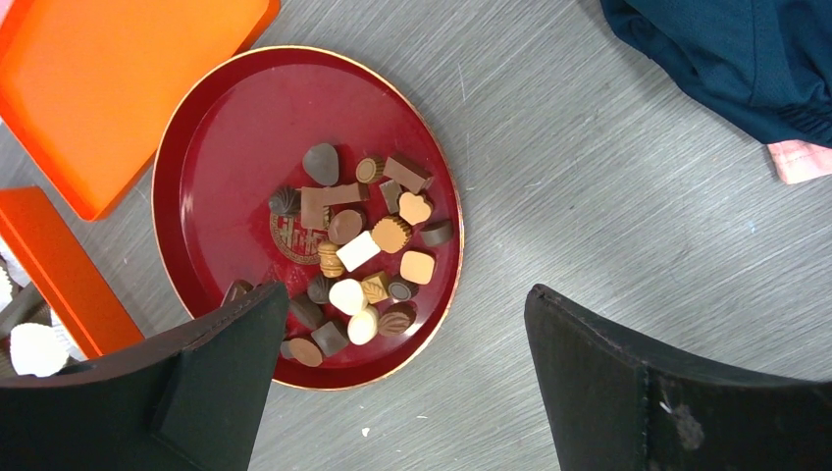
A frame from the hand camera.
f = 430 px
Q: On which side of the cream oval candy at <347, 298>, left or right as the camera sees it, should a brace go so it doesn't tip when the gripper pushes it sideways?
A: left
Q: If you had to nudge the cream oval candy at <347, 298> into the gripper's reach, which direction, right or left, in the camera frame would you nudge it?
A: right
Q: Which way should I slide the crop box to centre the red plate at <289, 98>, right or left?
A: left
Q: Where would you grab the orange box at <105, 59>, its right or left side, to pull it in toward the middle of the image?
A: right
